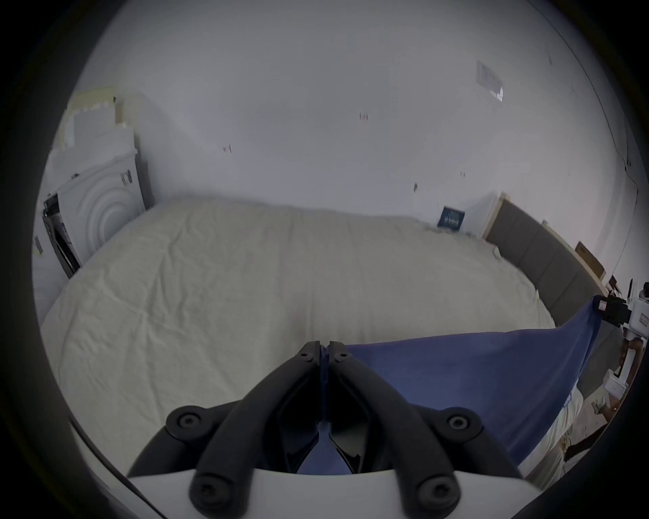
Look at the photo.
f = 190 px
depth offset the spot at pixel (x=317, y=211) relative to the spot at pixel (x=439, y=285): 32 centimetres.
the spot at pixel (x=349, y=261) depth estimate: 59 centimetres.
greater camera distance (the spot at pixel (x=418, y=195), the spot at pixel (x=222, y=298)): The spot at pixel (x=418, y=195).
